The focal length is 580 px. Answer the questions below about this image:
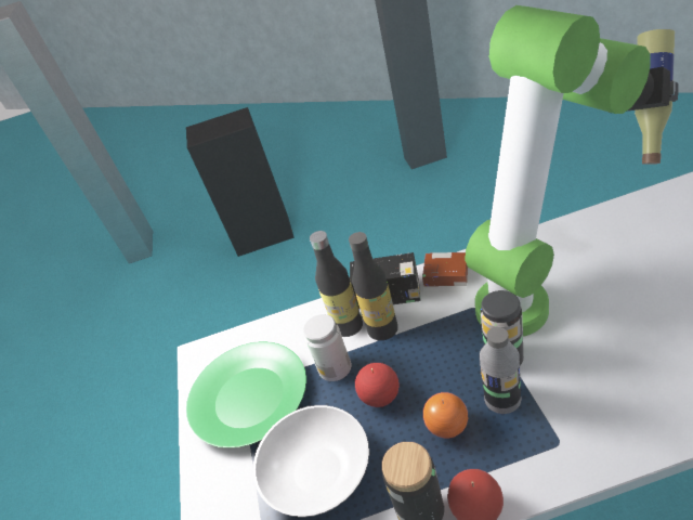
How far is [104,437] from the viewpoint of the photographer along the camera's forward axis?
2174 millimetres

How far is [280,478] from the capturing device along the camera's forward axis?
922 mm

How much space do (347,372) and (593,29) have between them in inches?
25.99

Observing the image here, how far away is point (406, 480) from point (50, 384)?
2170 mm

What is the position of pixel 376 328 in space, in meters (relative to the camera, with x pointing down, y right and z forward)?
(0.127, 0.055, 1.074)

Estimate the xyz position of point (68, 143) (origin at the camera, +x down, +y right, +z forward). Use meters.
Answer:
(-0.500, -1.193, 2.506)

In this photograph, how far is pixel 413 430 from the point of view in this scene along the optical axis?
94.3 cm

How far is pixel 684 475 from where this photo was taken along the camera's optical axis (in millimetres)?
1619

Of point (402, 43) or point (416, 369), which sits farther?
point (402, 43)

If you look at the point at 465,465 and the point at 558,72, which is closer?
the point at 558,72

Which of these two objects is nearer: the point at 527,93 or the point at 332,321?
the point at 527,93

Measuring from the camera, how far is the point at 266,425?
100.2 centimetres

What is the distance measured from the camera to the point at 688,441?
0.833 m

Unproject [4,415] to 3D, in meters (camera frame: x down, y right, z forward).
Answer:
(0.632, -1.389, 2.371)

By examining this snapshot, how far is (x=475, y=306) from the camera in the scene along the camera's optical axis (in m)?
1.064

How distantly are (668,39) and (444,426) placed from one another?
778mm

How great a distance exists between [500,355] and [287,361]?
1.362 ft

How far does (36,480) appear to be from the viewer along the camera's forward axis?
209.9cm

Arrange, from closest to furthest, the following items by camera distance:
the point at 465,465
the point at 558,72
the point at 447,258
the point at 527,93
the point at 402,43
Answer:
the point at 558,72 → the point at 527,93 → the point at 465,465 → the point at 447,258 → the point at 402,43

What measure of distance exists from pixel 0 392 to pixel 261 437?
2023 mm

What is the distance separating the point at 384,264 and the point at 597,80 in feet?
1.613

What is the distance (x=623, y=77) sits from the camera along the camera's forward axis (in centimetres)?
83.9

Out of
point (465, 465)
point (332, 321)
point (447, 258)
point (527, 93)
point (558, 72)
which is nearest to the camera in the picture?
point (558, 72)
